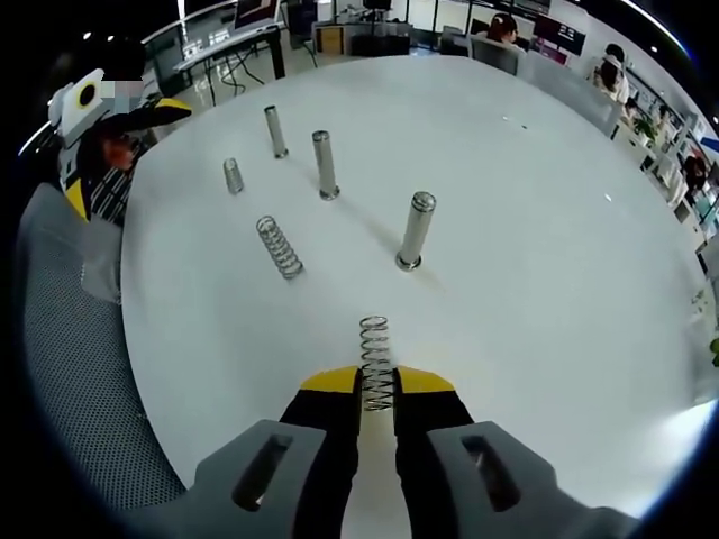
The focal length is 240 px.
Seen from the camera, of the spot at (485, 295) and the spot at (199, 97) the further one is the spot at (199, 97).
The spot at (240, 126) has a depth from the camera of 0.279 meters.
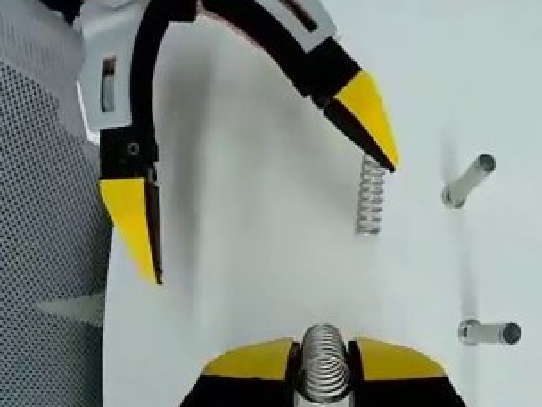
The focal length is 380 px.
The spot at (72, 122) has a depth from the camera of 0.251 meters.
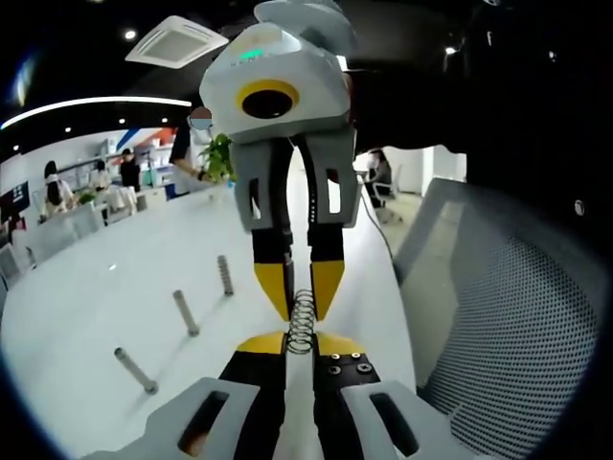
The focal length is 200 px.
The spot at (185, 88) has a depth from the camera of 2.738 meters.
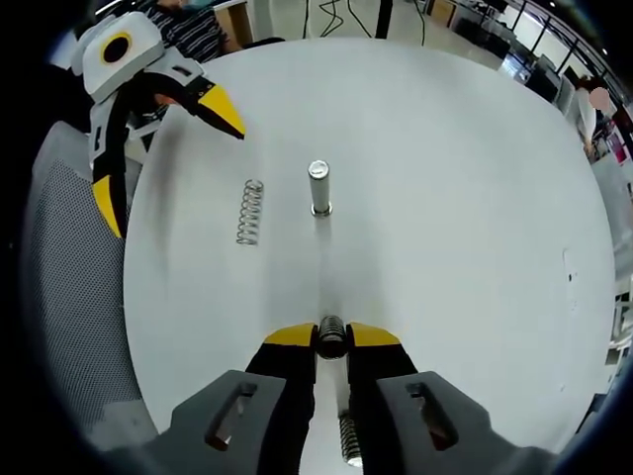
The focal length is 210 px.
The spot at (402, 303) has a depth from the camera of 0.142 meters.
